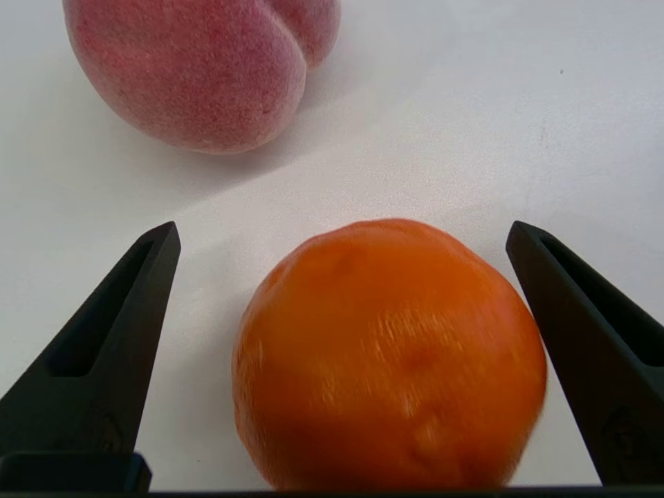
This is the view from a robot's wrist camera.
distance camera the spot at pixel 476,71
Reply in plain English.
Answer: Around 16.4 cm.
How far is the spot at pixel 408,215 from me, looking through this camera? Reply in plain English.
Answer: The depth is 15.8 cm.
Say the depth of the spot at pixel 54,194. Reply in plain English.
Answer: I'd say 15.4 cm.
